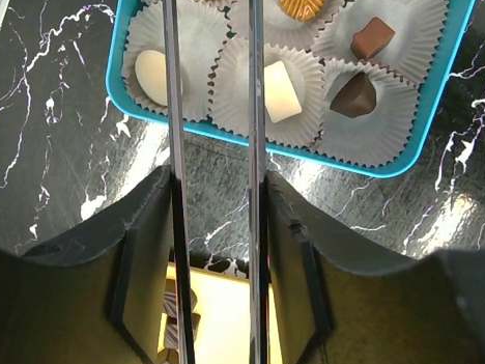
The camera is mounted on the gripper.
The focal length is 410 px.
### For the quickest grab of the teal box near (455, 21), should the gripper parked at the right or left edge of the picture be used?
right

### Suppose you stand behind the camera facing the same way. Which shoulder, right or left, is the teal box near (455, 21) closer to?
right

